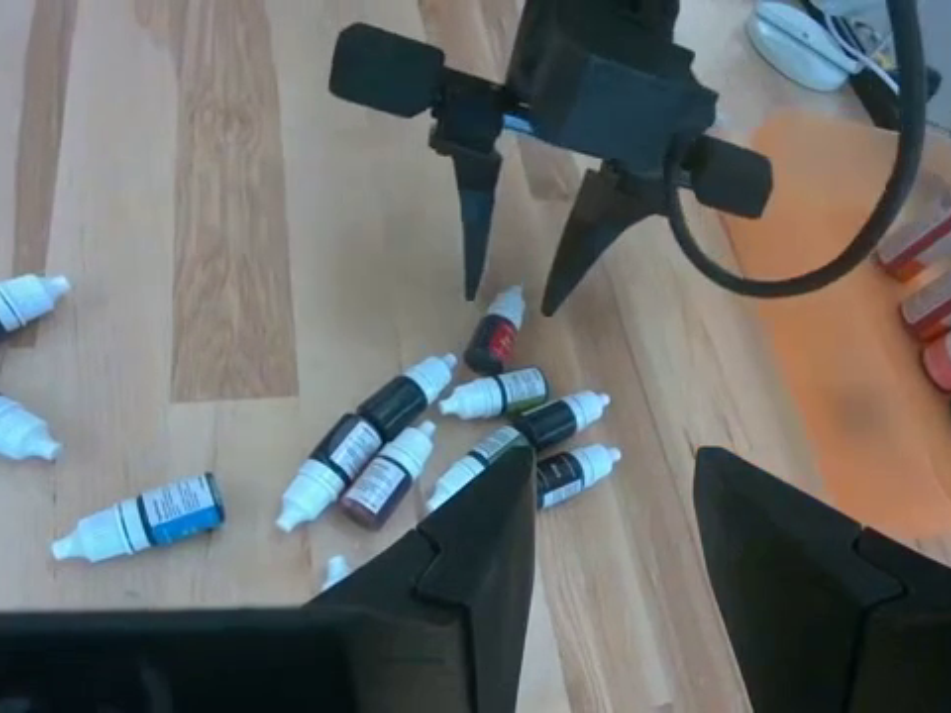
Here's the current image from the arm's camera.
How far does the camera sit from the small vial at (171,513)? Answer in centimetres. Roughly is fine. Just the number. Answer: 21
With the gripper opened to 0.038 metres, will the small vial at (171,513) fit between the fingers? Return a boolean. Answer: True
